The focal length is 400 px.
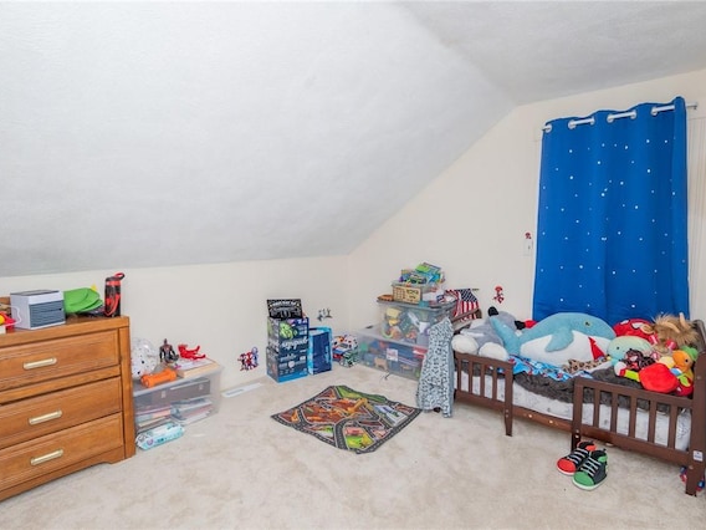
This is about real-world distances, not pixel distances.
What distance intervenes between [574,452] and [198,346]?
8.33 feet

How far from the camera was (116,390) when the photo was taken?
222 cm

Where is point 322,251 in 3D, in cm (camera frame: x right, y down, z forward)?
(-29, -13, 394)

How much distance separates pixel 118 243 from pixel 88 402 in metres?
0.89

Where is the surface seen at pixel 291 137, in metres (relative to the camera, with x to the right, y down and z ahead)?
(-0.35, -0.73, 2.32)

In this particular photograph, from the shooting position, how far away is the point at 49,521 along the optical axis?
5.82 ft

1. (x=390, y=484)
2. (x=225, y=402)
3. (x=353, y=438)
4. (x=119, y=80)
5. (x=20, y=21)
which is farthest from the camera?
(x=225, y=402)

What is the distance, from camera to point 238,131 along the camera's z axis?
6.93 feet

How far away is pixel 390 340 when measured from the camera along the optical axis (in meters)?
3.46

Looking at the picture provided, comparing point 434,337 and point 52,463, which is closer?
point 52,463

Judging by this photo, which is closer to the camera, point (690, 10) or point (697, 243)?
point (690, 10)

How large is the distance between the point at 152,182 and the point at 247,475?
5.21 feet

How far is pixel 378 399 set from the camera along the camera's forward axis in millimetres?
2911

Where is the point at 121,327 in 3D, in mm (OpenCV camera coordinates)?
(-1257, 341, 2242)

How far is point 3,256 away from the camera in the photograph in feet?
6.96

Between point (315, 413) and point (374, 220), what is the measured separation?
189 cm

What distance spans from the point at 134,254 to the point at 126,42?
145cm

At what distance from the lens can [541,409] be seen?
234 cm

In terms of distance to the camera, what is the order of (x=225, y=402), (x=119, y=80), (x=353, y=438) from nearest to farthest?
(x=119, y=80)
(x=353, y=438)
(x=225, y=402)

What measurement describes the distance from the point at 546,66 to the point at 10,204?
293 cm

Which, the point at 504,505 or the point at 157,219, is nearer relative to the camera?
the point at 504,505

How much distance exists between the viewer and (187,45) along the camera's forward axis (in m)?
1.60

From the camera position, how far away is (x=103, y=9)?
136 cm
